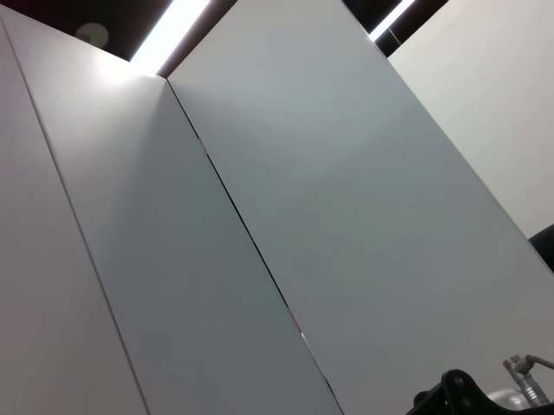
Looking at this photo, what's the depth of the spot at pixel (53, 67)? A rough figure will do.
87 cm.
Estimate the distance from the camera to the spot at pixel (304, 111). A rough figure will do.
98 cm.
How far off is the spot at pixel (432, 55) from whoever took this picture? A rough figure will do.
238 cm.
I need to know which is nearer the camera, the spot at pixel (540, 212) or the spot at pixel (350, 244).
The spot at pixel (350, 244).
